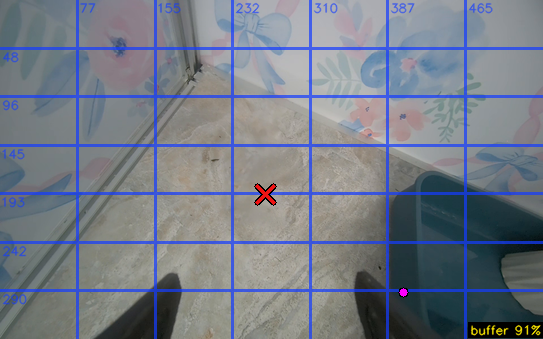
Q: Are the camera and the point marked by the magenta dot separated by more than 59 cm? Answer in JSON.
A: {"estimate": false}
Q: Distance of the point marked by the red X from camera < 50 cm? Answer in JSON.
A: {"estimate": true}
